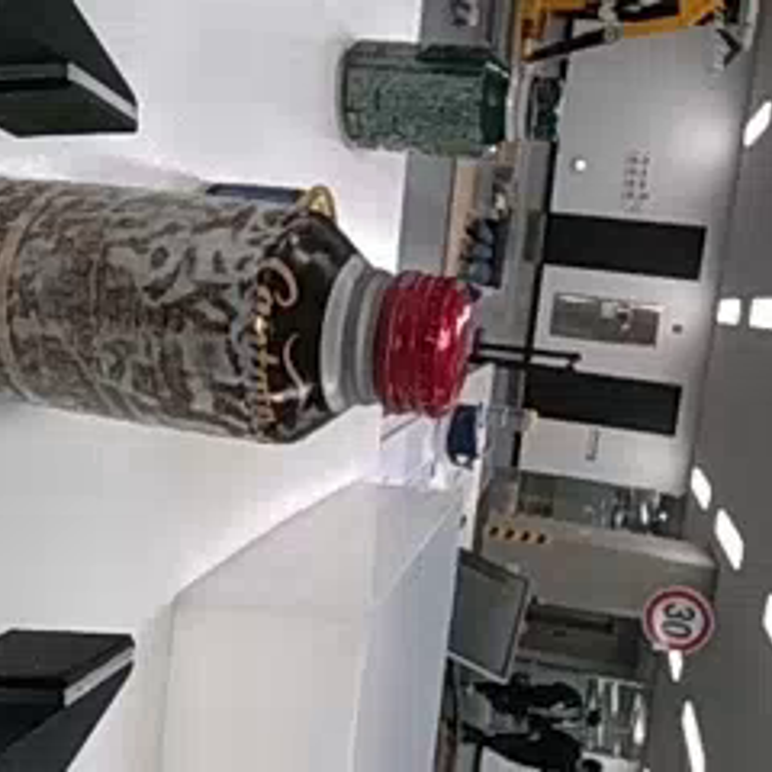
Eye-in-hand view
Suppose the arm on whichever side of the frame is closer handles the red-capped bottle near (191, 313). Is that the right-side arm? Format: JSON
Answer:
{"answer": "no"}
Would a robot that believes the red-capped bottle near (191, 313) is further left than the red cap near (426, 336) in this view be mistaken? Format: JSON
Answer:
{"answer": "no"}
